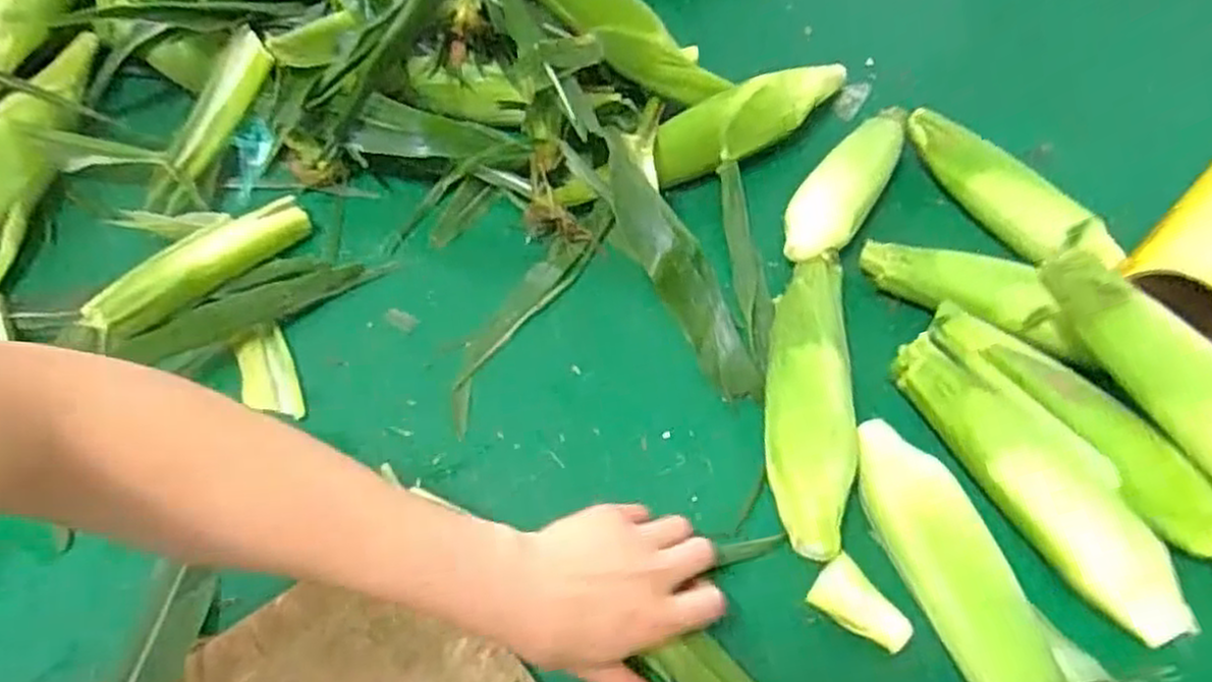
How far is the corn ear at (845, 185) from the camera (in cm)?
68.7
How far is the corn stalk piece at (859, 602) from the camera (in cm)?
47.7
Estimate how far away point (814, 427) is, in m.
0.531
